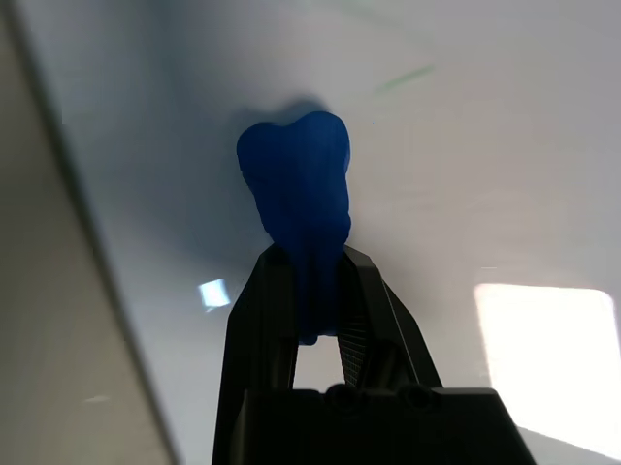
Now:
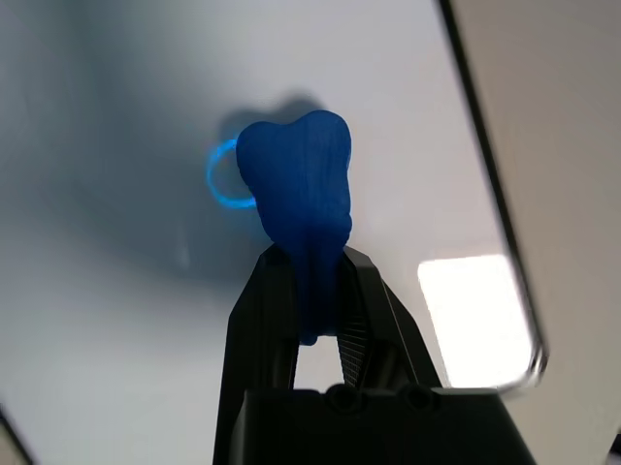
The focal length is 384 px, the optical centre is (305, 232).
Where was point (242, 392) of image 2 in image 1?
on the gripper
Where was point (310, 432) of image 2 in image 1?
on the gripper
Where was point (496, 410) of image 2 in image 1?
on the gripper
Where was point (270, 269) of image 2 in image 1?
on the gripper
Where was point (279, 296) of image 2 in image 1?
on the gripper
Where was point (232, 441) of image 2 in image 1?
on the gripper
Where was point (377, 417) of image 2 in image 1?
on the gripper
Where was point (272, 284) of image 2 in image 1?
on the gripper
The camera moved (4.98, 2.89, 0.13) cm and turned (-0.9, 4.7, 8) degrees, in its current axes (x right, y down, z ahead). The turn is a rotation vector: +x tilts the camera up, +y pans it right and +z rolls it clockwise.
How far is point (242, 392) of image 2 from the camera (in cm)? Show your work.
Same point in image 1: it moves with the camera, so can't triangulate
Depth ≈ 7.4 cm
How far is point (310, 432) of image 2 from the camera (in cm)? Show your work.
Same point in image 1: it moves with the camera, so can't triangulate
Depth ≈ 6.0 cm
